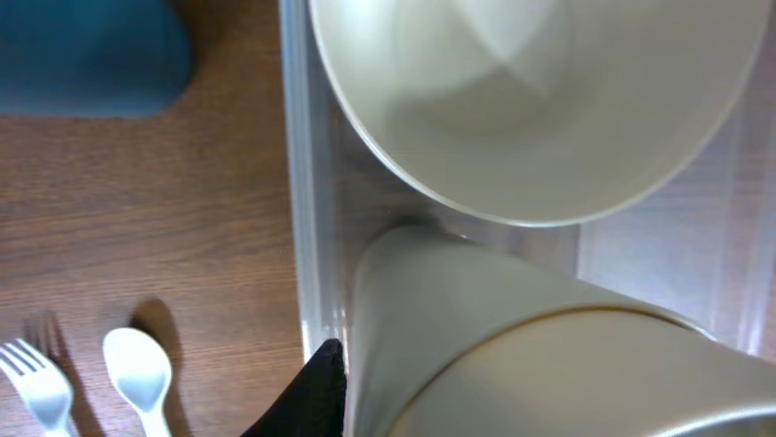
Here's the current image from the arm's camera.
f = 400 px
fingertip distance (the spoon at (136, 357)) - 20.4 centimeters
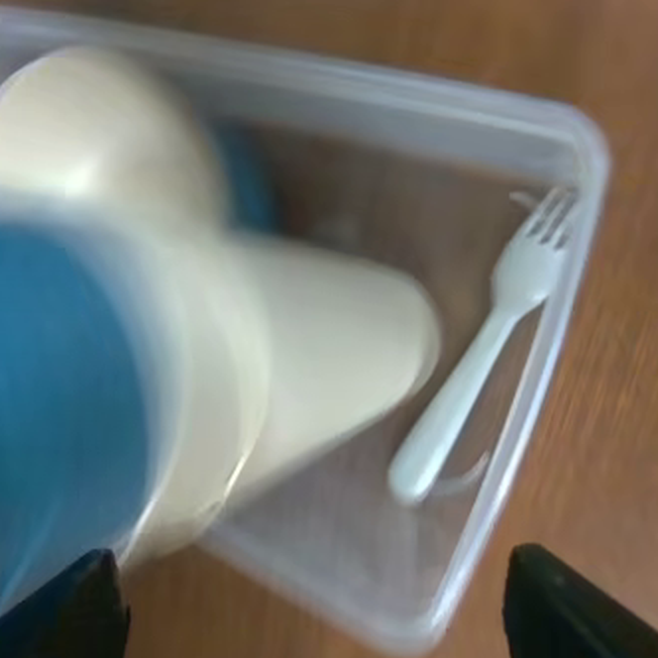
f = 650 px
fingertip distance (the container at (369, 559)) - 25.8 centimeters
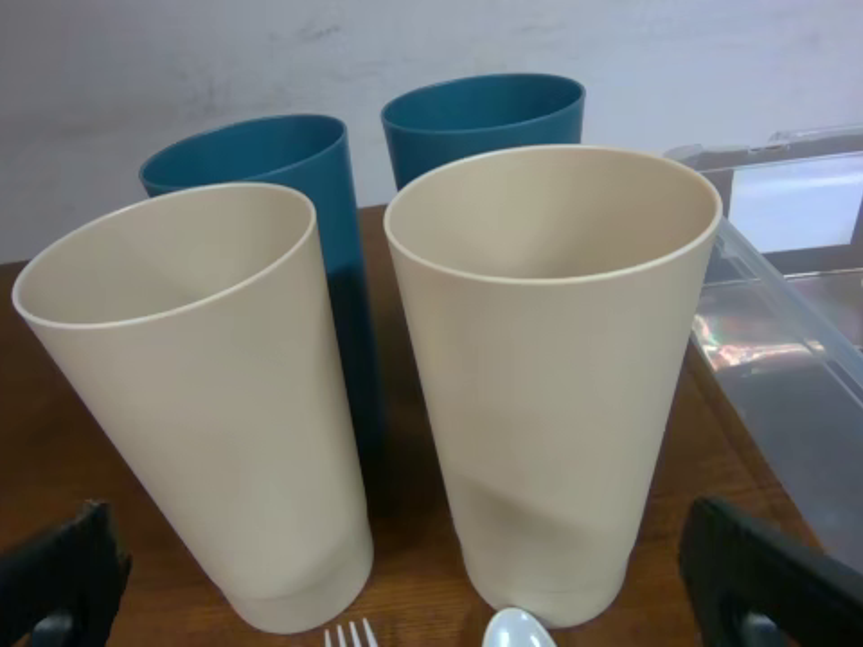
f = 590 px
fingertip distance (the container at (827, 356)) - 17.7 centimeters
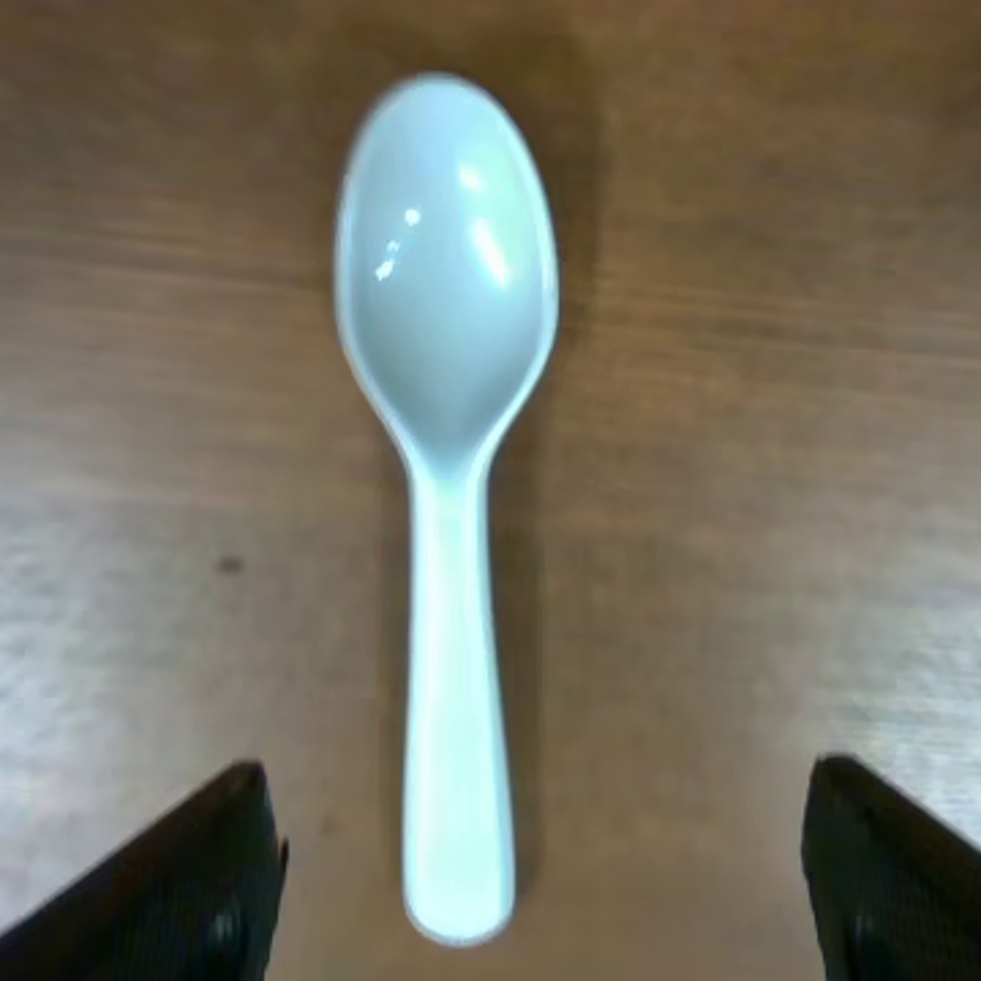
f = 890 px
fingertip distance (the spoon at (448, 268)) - 7.9 centimeters
